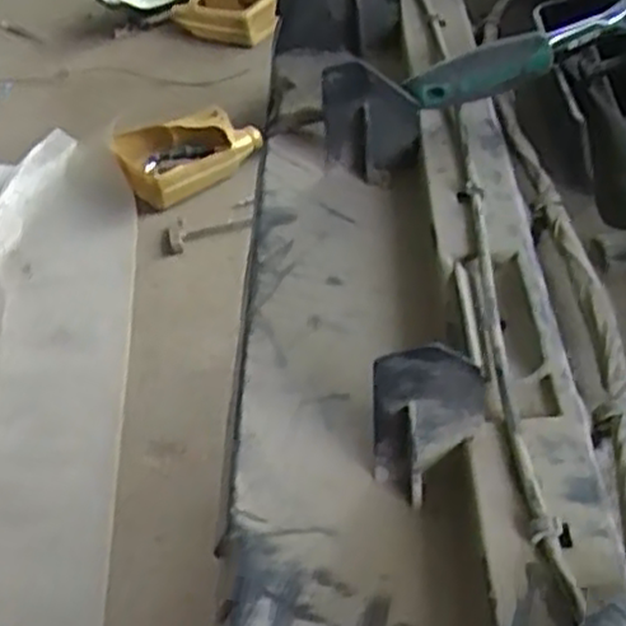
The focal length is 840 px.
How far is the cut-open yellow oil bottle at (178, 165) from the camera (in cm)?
188.0
